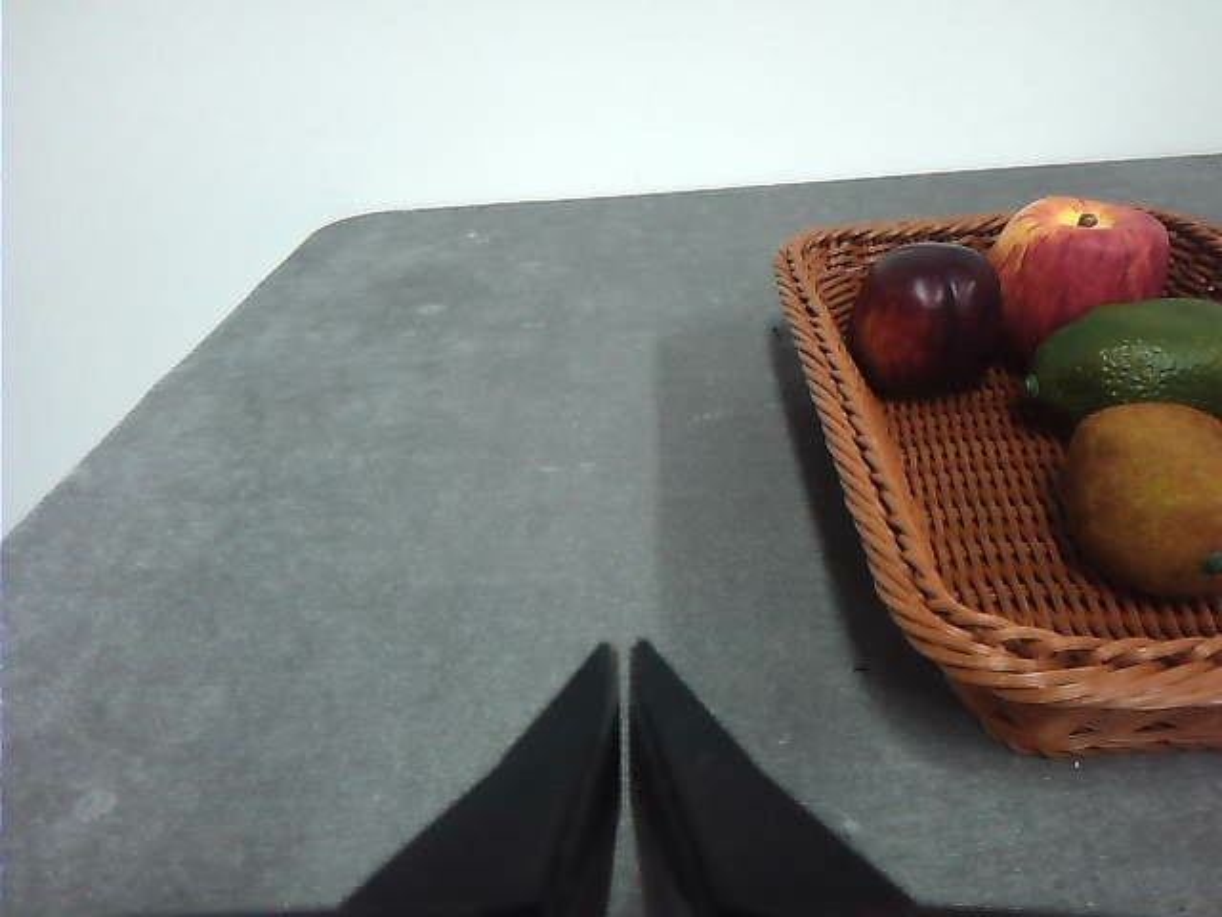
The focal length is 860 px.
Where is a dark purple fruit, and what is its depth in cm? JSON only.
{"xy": [927, 316], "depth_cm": 35.2}
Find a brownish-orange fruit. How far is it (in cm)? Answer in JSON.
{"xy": [1146, 497], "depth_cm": 25.3}
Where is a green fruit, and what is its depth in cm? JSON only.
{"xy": [1137, 352], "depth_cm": 31.2}
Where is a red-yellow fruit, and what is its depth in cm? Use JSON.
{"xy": [1079, 268], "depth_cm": 34.8}
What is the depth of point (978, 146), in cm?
69.2
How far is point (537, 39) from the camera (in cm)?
64.6
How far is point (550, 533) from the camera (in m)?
0.339
